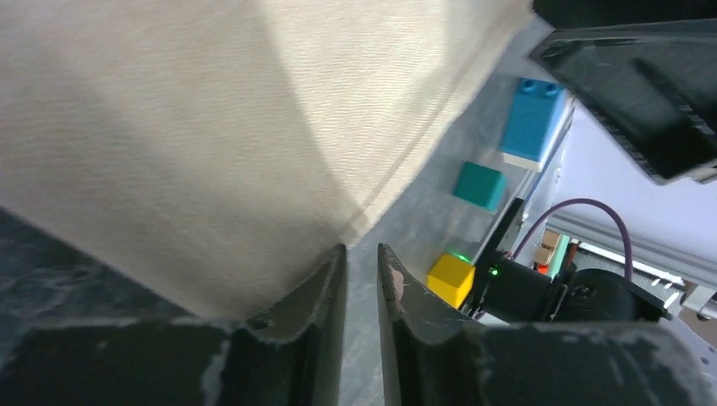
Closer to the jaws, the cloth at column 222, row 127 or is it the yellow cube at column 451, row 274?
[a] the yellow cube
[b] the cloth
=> [b] the cloth
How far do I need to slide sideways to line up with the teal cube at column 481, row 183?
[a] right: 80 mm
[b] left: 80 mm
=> [a] right: 80 mm
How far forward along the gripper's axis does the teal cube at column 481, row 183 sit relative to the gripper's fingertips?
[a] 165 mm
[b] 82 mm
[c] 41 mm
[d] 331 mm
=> [b] 82 mm
